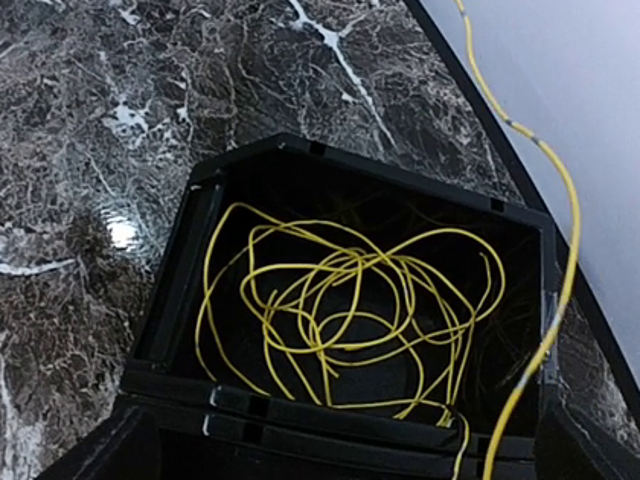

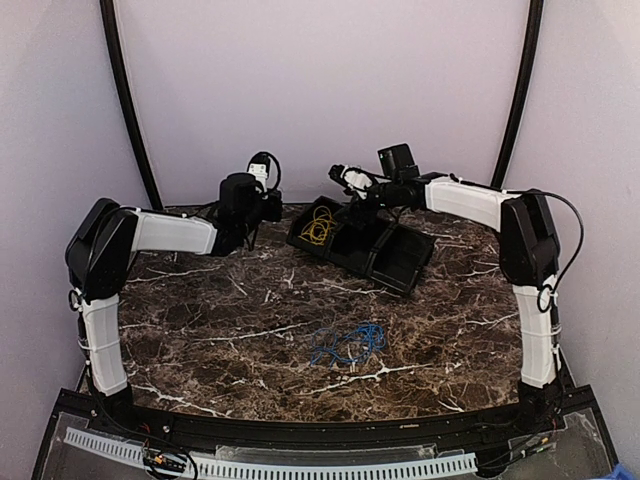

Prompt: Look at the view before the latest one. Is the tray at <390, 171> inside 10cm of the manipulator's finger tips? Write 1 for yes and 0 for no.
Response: 0

